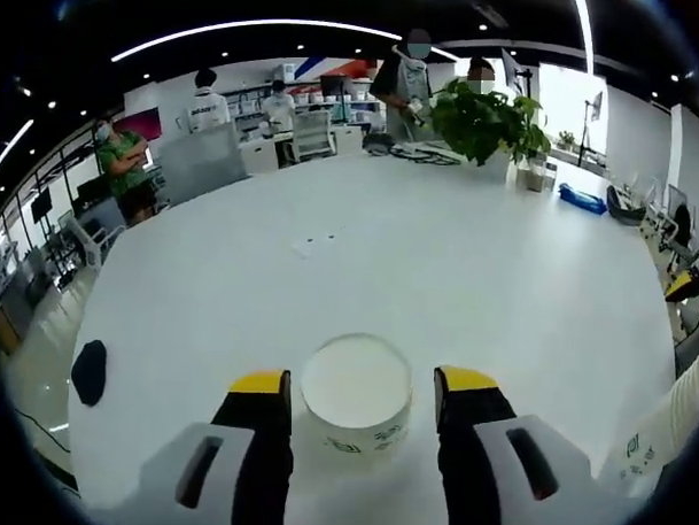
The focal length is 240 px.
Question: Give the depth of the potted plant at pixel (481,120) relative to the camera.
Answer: About 0.482 m

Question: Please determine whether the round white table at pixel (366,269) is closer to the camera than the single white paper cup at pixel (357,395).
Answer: Nope

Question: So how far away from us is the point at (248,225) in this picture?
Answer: About 0.453 m

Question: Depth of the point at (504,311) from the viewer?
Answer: About 0.221 m

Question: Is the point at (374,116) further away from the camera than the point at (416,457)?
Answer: Yep

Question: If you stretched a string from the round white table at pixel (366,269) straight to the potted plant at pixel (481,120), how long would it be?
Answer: About 0.523 m

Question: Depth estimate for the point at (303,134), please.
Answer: About 2.559 m

